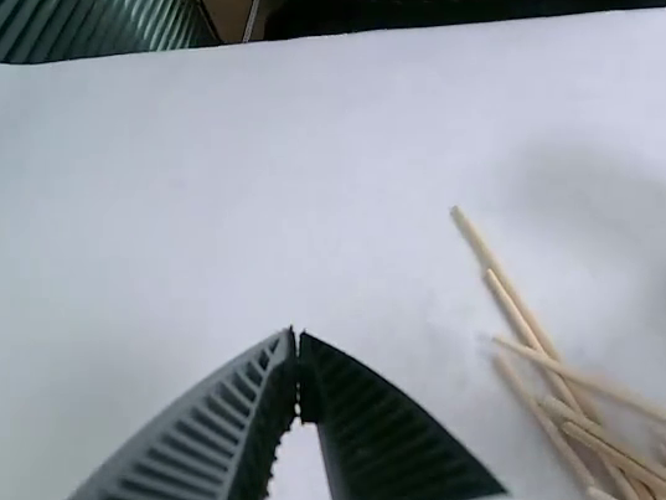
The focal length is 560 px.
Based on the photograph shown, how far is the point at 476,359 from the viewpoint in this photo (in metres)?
0.30

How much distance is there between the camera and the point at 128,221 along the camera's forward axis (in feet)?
1.29

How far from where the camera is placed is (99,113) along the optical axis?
17.94 inches

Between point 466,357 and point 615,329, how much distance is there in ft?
0.25

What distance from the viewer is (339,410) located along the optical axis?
4.18 inches

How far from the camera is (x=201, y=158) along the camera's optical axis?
1.347 ft

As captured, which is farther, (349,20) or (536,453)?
(349,20)

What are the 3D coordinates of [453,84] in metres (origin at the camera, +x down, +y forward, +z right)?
(-0.118, 0.398, 0.086)

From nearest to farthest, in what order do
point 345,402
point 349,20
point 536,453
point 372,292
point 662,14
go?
1. point 345,402
2. point 536,453
3. point 372,292
4. point 662,14
5. point 349,20

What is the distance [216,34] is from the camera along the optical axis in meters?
1.18

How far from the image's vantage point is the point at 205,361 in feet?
1.08

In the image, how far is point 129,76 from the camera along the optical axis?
1.543 ft

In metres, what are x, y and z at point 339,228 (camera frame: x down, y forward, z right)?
(-0.014, 0.359, 0.004)

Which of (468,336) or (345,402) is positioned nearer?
(345,402)

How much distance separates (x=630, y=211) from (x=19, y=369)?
0.38 metres

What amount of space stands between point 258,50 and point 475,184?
0.714 ft

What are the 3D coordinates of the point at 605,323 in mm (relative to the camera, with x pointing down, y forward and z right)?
(38, 298, 143)

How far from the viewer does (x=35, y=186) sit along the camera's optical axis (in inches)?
16.84

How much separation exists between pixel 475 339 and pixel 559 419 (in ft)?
0.18

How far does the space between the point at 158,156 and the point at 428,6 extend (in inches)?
20.07

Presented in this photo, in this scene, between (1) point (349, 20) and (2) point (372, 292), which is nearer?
(2) point (372, 292)

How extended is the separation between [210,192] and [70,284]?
0.11 m

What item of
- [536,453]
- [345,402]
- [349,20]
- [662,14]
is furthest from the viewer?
[349,20]
